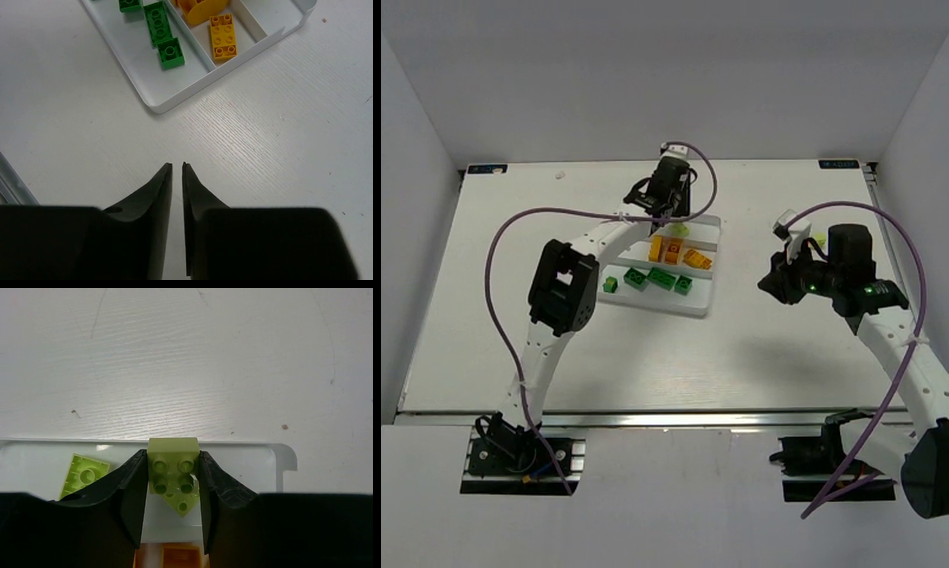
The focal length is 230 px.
Quick check: how far is the pale yellow-green lego at (173, 466) from the point at (338, 447) (cm)? Answer: approximately 19.4 centimeters
Say how far the white tray at (256, 463) is from the point at (101, 400). Use cm. Answer: approximately 16.1 centimeters
How far back from the lens is the white tray at (256, 463) (cm)? Answer: approximately 22.3 centimeters
i need the depth for the pale yellow-green lego at (173, 466)
Use cm. Answer: approximately 13.7 centimeters
